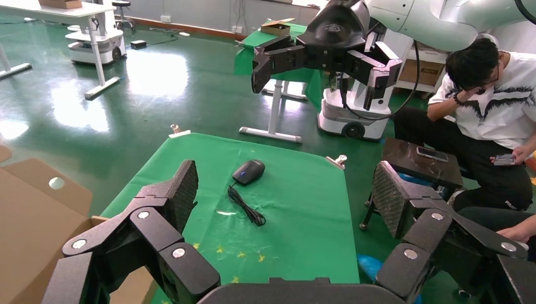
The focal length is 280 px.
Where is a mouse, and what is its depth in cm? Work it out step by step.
Position in the image: (250, 171)
Edge pixels: (238, 183), (260, 161)
Span in the image = sqrt((260 - 238)^2 + (183 - 161)^2) = 31 px
Physical span ≈ 8.8 cm
Depth = focal length * physical span / span in the image = 280 * 8.8 / 31 = 79.5 cm
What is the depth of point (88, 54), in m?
2.916
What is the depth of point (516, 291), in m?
0.074
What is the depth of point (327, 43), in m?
0.280
